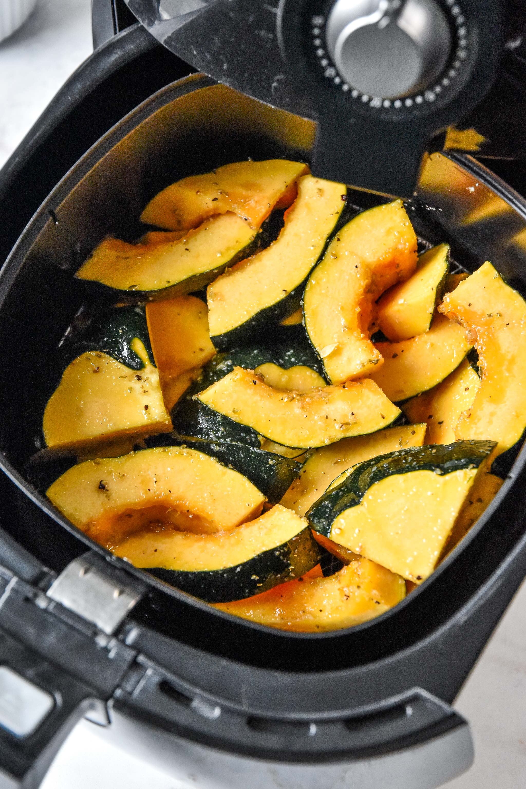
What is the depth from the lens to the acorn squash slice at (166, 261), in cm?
71.2
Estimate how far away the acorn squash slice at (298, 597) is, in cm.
66.3
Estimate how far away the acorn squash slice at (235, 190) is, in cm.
71.3
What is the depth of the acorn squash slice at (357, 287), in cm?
70.5
